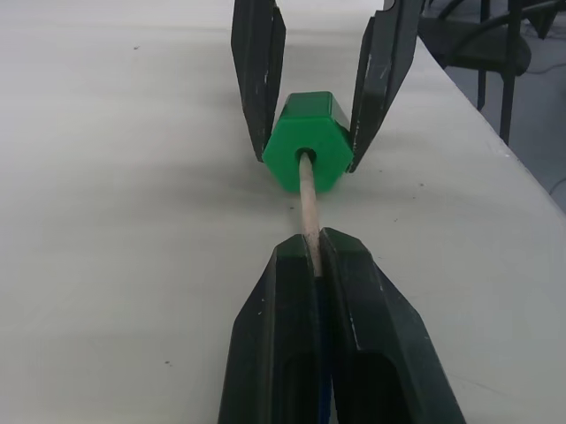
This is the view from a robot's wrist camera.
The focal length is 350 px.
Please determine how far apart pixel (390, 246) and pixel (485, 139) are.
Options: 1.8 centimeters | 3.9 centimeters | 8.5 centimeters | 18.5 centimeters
8.5 centimeters
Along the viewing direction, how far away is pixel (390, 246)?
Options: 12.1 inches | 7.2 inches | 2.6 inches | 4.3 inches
4.3 inches
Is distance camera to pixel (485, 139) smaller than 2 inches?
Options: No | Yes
No
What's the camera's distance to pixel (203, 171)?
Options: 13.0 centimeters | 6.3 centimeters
13.0 centimeters
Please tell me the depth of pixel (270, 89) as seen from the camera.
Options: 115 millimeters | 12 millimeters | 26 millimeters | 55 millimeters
115 millimeters
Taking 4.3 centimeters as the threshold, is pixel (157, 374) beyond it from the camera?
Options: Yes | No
Yes
